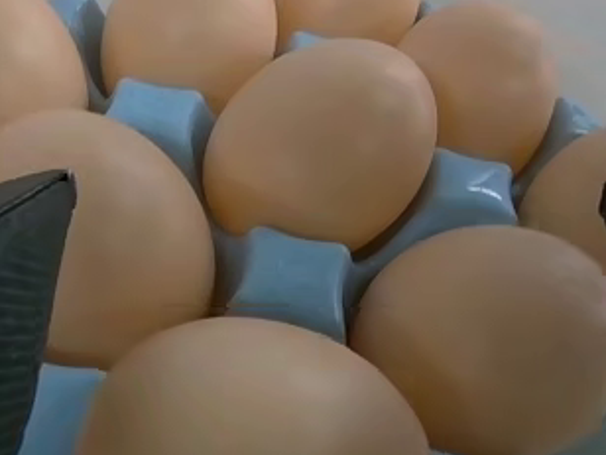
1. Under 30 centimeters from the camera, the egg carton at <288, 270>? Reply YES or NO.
YES.
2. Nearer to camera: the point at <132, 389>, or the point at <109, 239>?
point at <132, 389>
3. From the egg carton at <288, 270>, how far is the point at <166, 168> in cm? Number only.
2.7
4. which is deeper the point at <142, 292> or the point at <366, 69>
point at <366, 69>
